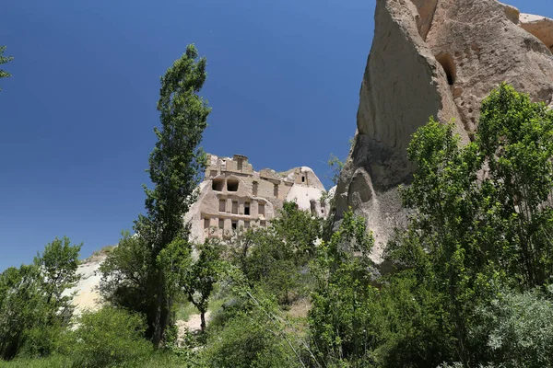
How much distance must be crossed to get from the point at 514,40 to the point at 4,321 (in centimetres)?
2127

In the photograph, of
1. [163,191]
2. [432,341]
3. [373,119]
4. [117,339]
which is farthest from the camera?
[163,191]

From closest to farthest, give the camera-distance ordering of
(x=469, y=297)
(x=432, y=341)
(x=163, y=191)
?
1. (x=469, y=297)
2. (x=432, y=341)
3. (x=163, y=191)

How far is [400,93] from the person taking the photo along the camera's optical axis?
1238 cm

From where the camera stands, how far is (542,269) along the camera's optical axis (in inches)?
244

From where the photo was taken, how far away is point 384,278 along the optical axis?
9562 mm

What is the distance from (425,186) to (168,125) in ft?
42.9

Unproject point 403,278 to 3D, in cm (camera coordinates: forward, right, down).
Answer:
(929, 317, 237)

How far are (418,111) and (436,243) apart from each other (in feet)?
18.4

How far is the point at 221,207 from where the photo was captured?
40.6 m

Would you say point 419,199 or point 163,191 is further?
point 163,191

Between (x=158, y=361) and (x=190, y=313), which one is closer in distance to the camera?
(x=158, y=361)

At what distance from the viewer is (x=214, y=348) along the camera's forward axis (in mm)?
8727

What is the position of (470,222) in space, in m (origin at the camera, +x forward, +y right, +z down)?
(6.56, 3.43, 0.68)

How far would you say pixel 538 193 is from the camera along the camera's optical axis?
6359 mm

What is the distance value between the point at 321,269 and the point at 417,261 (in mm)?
3046

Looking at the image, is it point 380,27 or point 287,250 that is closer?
point 380,27

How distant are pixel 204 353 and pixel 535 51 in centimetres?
1307

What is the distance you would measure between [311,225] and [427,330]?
14813 mm

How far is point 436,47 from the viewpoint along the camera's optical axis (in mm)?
13344

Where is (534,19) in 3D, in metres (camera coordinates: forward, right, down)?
(13.88, 9.64, -6.16)

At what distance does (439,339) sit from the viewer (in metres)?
7.45

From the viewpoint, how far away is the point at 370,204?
11641mm
